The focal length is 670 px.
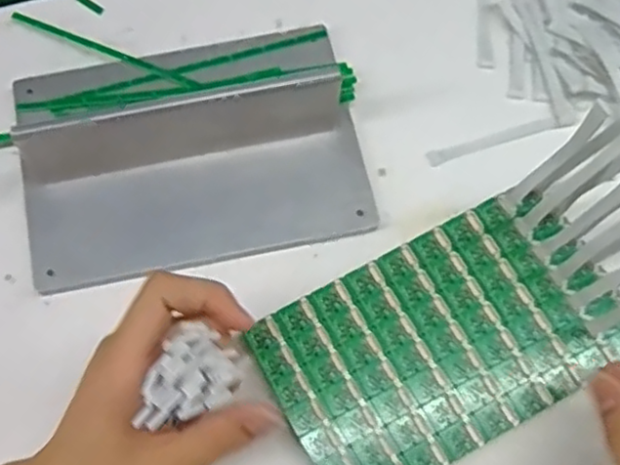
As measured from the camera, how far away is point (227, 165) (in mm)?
394

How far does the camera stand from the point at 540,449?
36.7cm

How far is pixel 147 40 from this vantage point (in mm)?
427

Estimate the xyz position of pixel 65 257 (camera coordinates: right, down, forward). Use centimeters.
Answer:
(-13.9, 1.4, 36.7)

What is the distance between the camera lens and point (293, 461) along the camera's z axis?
0.340 m

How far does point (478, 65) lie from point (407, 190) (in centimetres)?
10.2

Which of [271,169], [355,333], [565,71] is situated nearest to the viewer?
[355,333]

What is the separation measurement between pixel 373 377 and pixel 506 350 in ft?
0.239

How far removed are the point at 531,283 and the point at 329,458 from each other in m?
0.146

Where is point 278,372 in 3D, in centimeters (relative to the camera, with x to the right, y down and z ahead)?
(-1.7, 7.4, 34.7)

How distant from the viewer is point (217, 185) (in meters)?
0.391

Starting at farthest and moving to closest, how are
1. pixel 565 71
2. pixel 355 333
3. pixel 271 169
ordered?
pixel 565 71 → pixel 271 169 → pixel 355 333

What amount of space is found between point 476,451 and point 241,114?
0.224 metres

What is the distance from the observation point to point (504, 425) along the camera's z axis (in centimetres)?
34.8

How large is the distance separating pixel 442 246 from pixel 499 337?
5.8cm

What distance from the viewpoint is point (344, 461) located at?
1.101 ft

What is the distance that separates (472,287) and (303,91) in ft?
0.463

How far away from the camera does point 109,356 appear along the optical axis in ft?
0.921

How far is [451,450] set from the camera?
343 millimetres

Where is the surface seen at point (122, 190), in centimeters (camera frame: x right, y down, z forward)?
(-11.0, -2.4, 38.2)

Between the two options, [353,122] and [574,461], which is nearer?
[574,461]

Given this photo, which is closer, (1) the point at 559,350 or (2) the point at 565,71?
(1) the point at 559,350

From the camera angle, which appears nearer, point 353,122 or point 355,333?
point 355,333
